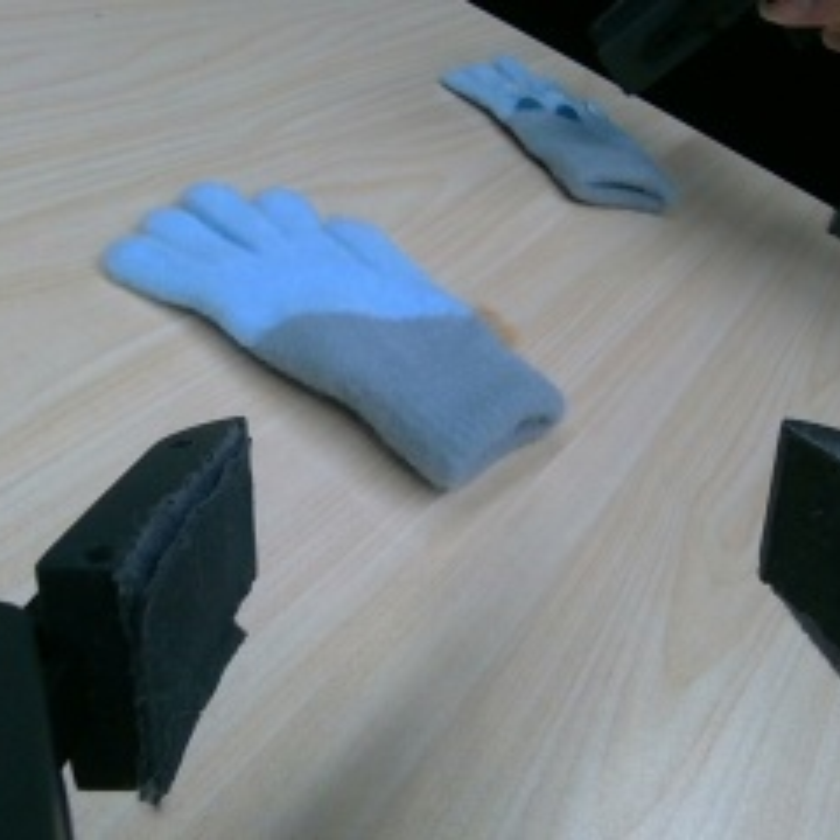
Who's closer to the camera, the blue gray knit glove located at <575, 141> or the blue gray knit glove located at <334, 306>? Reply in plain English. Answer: The blue gray knit glove located at <334, 306> is nearer the lens.
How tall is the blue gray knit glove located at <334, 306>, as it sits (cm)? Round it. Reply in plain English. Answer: I'd say 2 centimetres.
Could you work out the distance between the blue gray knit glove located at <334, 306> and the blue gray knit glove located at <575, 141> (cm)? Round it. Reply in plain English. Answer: Roughly 19 centimetres in a straight line.
